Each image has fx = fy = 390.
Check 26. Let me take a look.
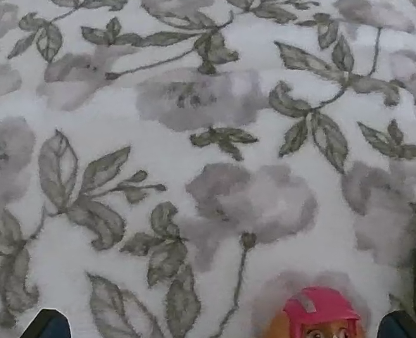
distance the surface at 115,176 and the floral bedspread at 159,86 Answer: The distance separating the surface at 115,176 and the floral bedspread at 159,86 is roughly 65 mm.
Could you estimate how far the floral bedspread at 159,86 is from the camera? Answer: Along the camera's viewing axis, the floral bedspread at 159,86 is 240 mm out.
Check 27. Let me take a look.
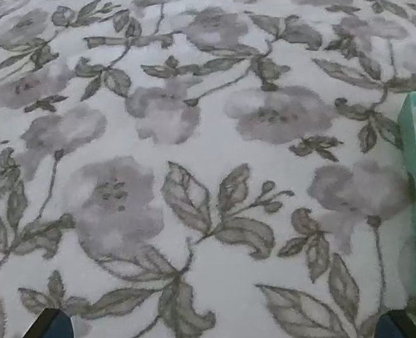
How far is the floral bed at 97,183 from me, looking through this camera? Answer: From the lens, the floral bed at 97,183 is about 250 mm away.
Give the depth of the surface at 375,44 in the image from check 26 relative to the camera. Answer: Relative to the camera, the surface at 375,44 in the image from check 26 sits at a depth of 260 mm.
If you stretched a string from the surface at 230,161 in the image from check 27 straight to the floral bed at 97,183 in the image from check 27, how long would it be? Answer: The vector from the surface at 230,161 in the image from check 27 to the floral bed at 97,183 in the image from check 27 has a length of 89 mm.
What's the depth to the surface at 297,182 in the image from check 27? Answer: The estimated depth of the surface at 297,182 in the image from check 27 from the camera is 242 mm.
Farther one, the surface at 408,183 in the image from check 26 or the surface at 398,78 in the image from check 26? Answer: Checking the surface at 408,183 in the image from check 26 against the surface at 398,78 in the image from check 26, the farther from the camera turns out to be the surface at 398,78 in the image from check 26.
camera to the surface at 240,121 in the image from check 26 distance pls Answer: The z-distance from the camera to the surface at 240,121 in the image from check 26 is 230 mm.
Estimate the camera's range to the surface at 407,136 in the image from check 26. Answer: Seen from the camera, the surface at 407,136 in the image from check 26 lies at a depth of 226 mm.
